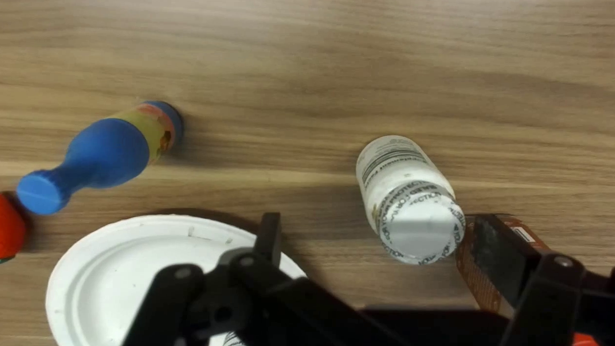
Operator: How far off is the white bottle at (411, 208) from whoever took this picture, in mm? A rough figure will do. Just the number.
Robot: 163
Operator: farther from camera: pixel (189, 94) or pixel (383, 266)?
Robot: pixel (383, 266)
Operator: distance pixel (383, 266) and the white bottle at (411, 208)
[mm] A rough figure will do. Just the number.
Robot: 128
